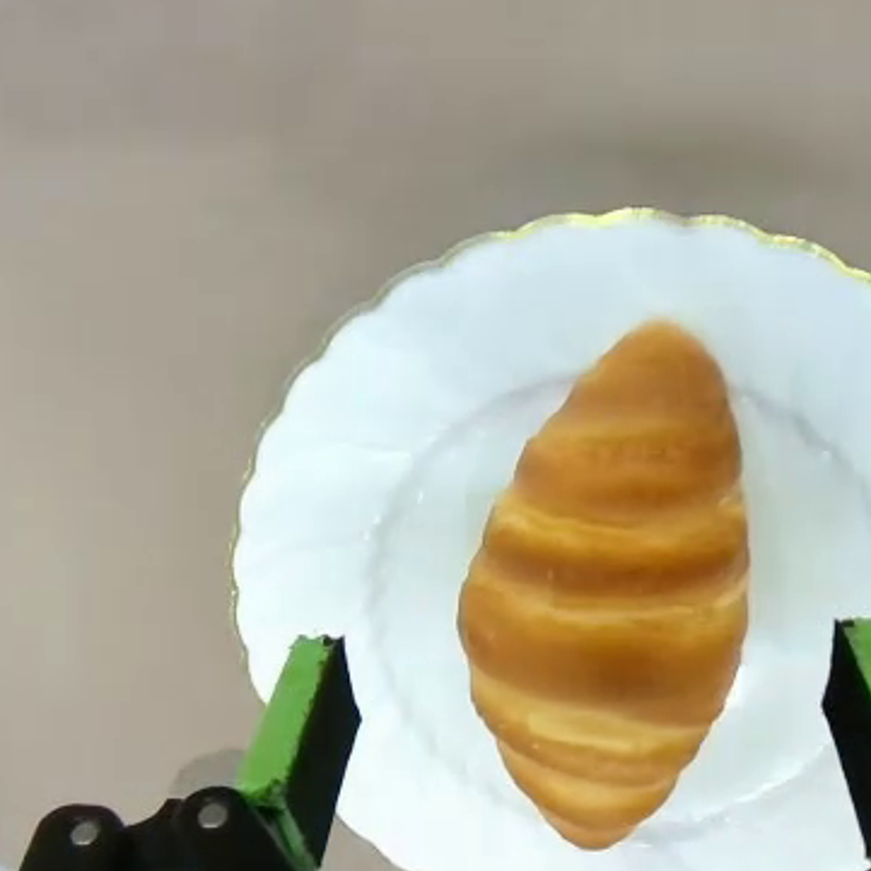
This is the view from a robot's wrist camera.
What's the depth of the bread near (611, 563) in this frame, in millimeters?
~186 millimeters.

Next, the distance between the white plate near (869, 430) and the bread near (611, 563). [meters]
~0.071 meters.

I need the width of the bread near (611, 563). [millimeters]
~65 millimeters.

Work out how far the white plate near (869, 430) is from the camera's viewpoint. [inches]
~7.9 inches.

